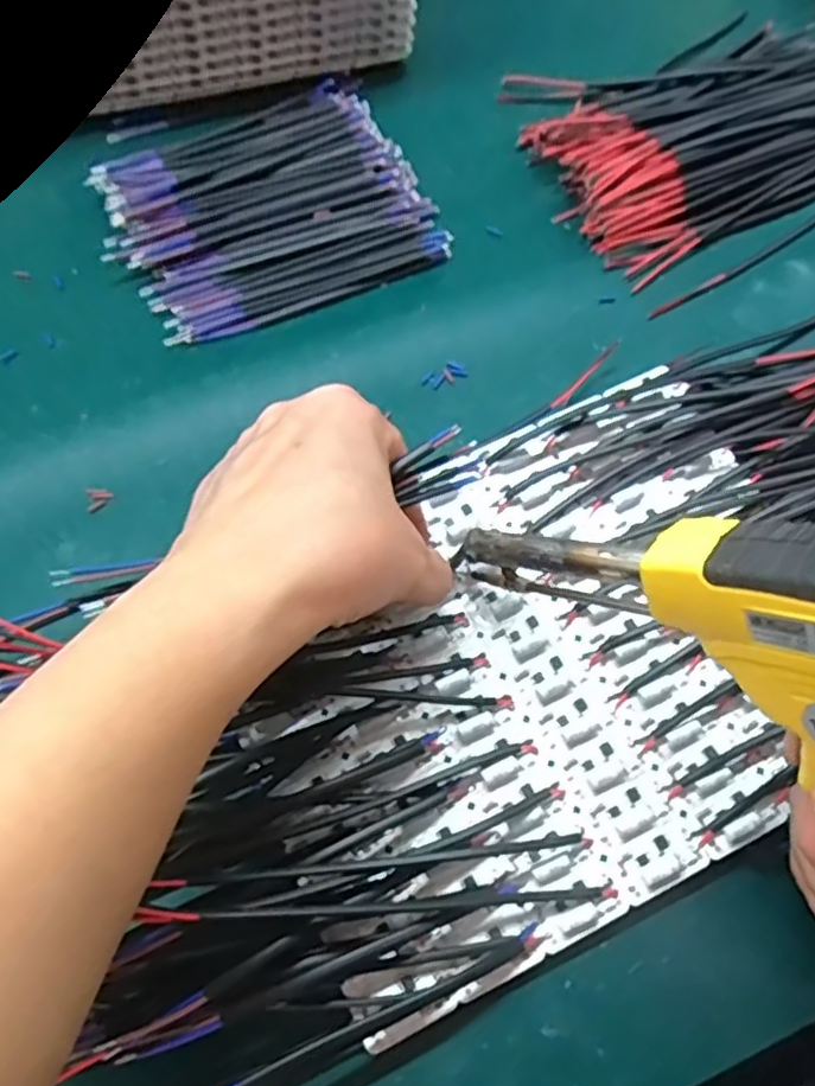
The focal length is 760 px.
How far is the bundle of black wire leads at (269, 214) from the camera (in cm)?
40.1
